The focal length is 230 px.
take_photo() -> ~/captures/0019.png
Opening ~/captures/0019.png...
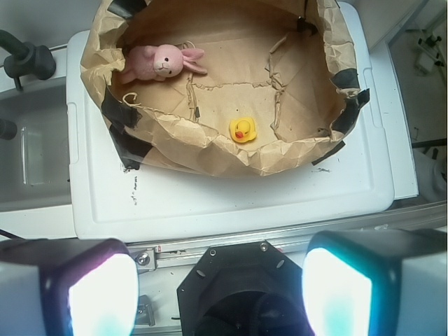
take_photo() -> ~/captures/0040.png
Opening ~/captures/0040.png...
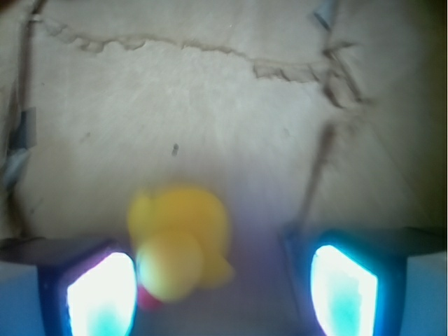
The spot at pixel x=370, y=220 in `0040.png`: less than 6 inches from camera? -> Yes.
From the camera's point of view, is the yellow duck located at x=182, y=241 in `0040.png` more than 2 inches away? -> Yes.
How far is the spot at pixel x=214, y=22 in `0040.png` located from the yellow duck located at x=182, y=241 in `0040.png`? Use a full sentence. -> The distance of the spot at pixel x=214, y=22 in `0040.png` from the yellow duck located at x=182, y=241 in `0040.png` is about 2.9 inches.
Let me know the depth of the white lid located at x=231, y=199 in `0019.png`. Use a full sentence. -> The white lid located at x=231, y=199 in `0019.png` appears at a camera distance of 11.3 inches.
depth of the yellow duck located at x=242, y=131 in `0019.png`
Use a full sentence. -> The yellow duck located at x=242, y=131 in `0019.png` lies at roughly 10.8 inches from the camera.
